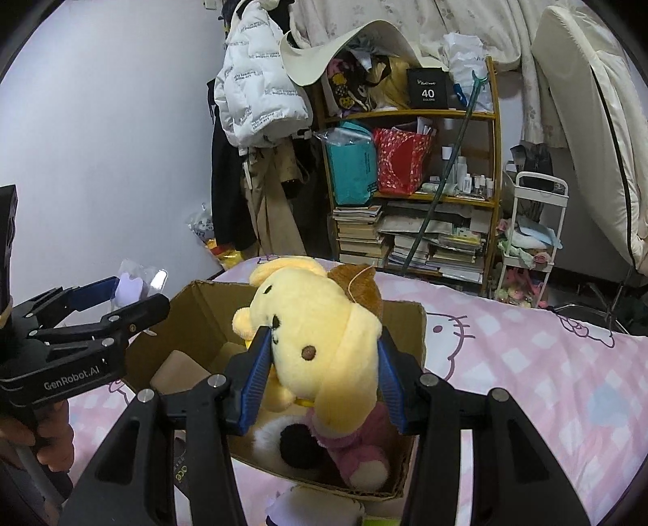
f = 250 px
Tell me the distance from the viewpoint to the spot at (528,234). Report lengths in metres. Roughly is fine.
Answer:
0.61 metres.
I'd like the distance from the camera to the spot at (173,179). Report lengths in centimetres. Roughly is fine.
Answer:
97 centimetres.
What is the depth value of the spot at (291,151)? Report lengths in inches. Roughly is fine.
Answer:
39 inches.
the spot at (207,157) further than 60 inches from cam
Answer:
No.
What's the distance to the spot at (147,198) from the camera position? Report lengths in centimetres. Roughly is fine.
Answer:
89 centimetres.
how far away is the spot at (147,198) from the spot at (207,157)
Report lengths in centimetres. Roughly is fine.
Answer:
36 centimetres.
